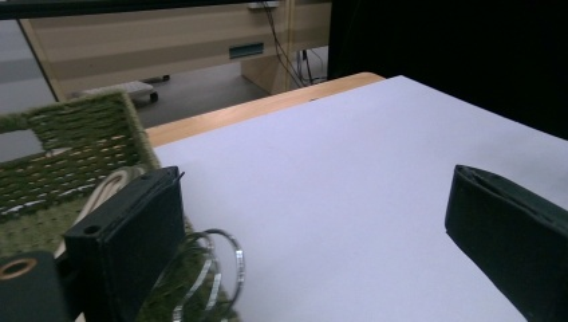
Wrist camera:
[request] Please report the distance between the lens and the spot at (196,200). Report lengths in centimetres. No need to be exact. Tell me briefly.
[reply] The range from the camera to the spot at (196,200) is 36 cm.
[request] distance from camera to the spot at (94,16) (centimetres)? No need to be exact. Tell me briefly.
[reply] The spot at (94,16) lies at roughly 115 cm from the camera.
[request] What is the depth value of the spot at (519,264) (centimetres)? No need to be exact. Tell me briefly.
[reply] Along the camera's viewing axis, the spot at (519,264) is 7 cm out.
